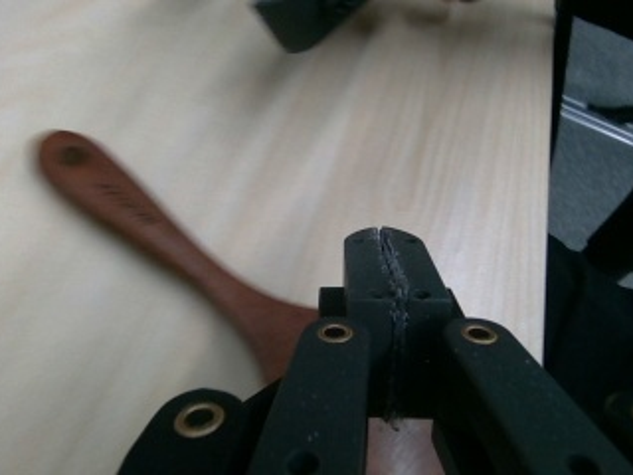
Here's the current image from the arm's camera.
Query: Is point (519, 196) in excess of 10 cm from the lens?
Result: Yes.
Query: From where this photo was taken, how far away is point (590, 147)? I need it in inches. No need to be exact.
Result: 47 in.
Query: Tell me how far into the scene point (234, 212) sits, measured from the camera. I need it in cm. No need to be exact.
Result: 18 cm.
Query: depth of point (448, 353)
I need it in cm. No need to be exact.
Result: 7 cm.
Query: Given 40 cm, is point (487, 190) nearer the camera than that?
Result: Yes.
